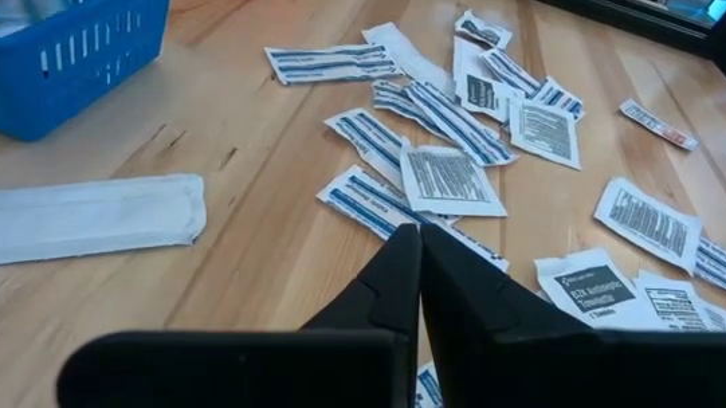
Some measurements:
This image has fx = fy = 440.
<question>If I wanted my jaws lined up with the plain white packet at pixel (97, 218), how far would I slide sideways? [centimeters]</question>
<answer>left: 12.2 centimeters</answer>
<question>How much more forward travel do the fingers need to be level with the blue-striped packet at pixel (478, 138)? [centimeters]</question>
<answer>about 16.5 centimeters</answer>
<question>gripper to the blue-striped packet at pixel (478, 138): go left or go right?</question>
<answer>right</answer>
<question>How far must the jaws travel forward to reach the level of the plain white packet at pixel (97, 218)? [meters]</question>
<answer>about 0.056 meters</answer>
